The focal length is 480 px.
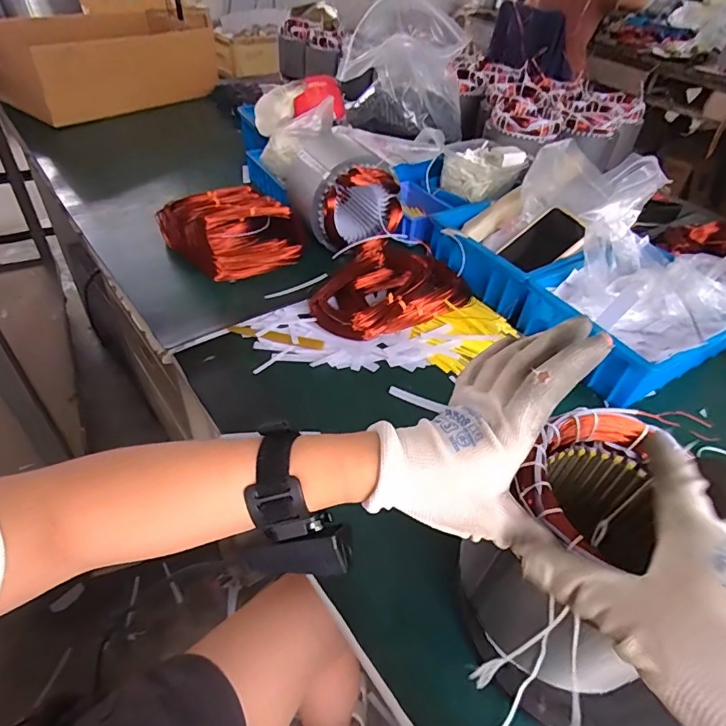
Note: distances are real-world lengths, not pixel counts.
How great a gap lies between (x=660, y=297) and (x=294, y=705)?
0.718 m

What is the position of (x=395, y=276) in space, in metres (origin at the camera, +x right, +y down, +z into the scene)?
(0.050, -0.134, 0.733)

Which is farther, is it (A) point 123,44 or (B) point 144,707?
(A) point 123,44

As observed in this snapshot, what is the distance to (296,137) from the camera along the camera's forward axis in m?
0.893

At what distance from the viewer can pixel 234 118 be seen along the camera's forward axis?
1.277 metres

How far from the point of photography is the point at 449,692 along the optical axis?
1.230 ft

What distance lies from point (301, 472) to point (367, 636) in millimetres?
194

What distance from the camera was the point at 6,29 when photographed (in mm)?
1148

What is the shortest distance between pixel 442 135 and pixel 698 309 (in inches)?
20.88

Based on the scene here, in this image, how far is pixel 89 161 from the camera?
51.14 inches

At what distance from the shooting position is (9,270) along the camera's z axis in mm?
1726

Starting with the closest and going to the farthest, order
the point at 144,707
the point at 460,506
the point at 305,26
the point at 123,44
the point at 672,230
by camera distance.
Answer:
1. the point at 460,506
2. the point at 144,707
3. the point at 672,230
4. the point at 123,44
5. the point at 305,26

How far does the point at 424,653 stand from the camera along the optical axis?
1.288 feet

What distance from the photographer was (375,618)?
406mm

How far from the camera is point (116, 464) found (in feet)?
1.032

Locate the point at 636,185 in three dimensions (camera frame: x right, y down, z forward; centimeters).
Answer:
(37.6, -24.4, 65.5)

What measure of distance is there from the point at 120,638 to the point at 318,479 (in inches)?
41.59

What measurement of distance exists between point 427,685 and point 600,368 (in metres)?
0.398

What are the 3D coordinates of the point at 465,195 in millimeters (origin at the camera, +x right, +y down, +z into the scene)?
(188, -306, 872)

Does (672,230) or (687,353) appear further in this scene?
(672,230)

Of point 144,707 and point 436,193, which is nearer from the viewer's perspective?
point 144,707

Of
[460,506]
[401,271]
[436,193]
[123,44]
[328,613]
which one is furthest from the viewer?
[123,44]

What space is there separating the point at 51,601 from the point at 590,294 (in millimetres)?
1285
